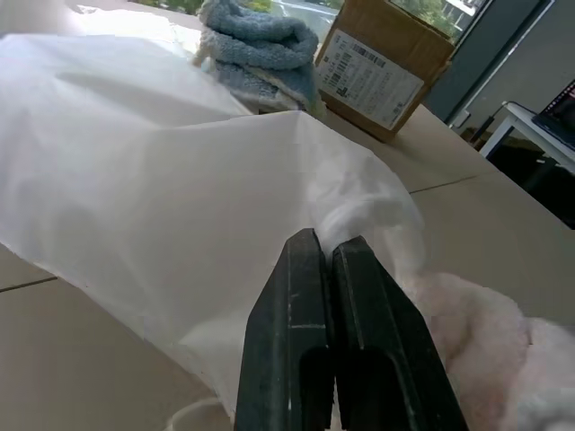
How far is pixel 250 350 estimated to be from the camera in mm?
61

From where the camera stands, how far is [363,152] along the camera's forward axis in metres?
0.113

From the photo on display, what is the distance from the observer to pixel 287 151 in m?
0.125

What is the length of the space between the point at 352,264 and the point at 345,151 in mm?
53

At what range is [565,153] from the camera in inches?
42.38

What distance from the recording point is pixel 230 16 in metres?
0.299

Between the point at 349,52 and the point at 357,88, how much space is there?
41mm

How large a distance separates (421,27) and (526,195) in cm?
32.5

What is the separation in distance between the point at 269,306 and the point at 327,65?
40.7 centimetres

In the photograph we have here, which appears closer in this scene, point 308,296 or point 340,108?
point 308,296

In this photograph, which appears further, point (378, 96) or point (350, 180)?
point (378, 96)

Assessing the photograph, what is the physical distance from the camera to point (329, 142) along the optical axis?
0.121 meters

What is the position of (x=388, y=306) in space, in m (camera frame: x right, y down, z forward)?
(0.018, 0.016, 0.065)

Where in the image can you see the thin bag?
(180, 179)

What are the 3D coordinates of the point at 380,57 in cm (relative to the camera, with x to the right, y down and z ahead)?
(10.3, -18.1, 39.2)

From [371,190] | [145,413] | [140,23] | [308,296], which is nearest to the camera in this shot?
[308,296]

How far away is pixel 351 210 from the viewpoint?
0.287 ft

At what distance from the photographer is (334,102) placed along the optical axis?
0.437m
